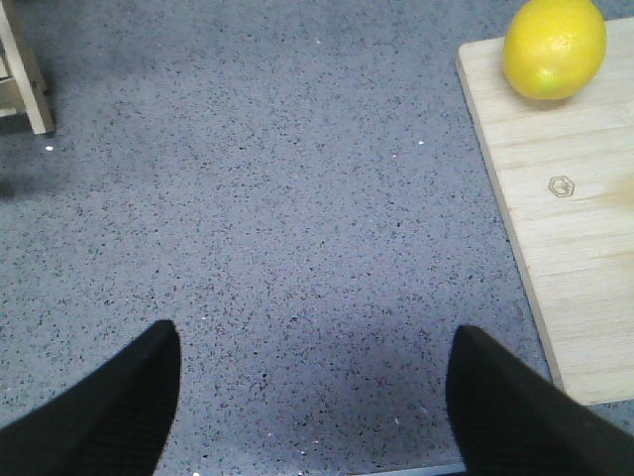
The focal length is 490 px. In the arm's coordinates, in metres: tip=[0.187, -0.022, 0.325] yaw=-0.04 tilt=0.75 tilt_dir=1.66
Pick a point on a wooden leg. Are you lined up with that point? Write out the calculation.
Wooden leg: at (25, 69)
Going straight down, the gripper lands at: (345, 394)
Offset right in the image: about -0.251 m
Offset up in the image: about 0.237 m
Image right, in the arm's axes = (cos(yaw), sin(yaw)) = (cos(-0.04), sin(-0.04)) = (0.999, -0.040)
Image up, in the arm's axes = (-sin(yaw), cos(yaw)) = (0.040, 0.999)
Move = offset right * image right + offset up * image up = -0.251 * (0.999, -0.040) + 0.237 * (0.040, 0.999) = (-0.241, 0.247) m
New position = tip + move = (0.187, -0.022) + (-0.241, 0.247) = (-0.054, 0.225) m
Length of the move = sqrt((-0.241)^2 + 0.247^2) = 0.345 m
Lined up (within 0.02 m)? 0.345 >= 0.02, so no
